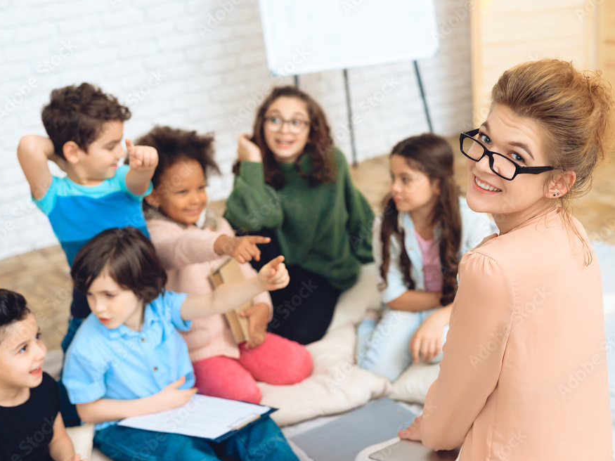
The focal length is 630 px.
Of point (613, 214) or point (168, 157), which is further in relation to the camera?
point (613, 214)

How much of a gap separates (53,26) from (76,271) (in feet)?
6.16

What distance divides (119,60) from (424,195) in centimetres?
192

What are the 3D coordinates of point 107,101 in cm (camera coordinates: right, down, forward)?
(-50, -33, 160)

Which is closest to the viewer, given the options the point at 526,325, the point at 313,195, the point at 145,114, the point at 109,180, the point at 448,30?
the point at 526,325

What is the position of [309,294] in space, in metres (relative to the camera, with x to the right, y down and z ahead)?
(0.01, 0.21, 2.05)

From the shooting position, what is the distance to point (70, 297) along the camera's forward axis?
8.26 ft

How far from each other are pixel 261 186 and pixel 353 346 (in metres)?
0.56

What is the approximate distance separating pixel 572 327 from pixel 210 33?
106 inches

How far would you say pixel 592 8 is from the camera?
3.35 meters

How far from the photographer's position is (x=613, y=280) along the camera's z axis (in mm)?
1950

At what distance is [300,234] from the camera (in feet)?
6.82

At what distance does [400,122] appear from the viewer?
3.85 meters

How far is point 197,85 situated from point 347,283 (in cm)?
157

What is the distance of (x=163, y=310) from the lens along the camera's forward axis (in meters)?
1.51

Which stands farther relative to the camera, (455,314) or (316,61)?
(316,61)

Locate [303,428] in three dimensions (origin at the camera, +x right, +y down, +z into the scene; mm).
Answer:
(-11, 498, 1598)

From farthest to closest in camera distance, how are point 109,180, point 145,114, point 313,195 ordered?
point 145,114, point 313,195, point 109,180

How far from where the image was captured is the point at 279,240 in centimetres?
207

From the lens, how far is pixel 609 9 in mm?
3439

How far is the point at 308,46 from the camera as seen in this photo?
2.93m

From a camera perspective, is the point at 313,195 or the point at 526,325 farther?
the point at 313,195

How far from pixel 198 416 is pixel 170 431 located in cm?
8
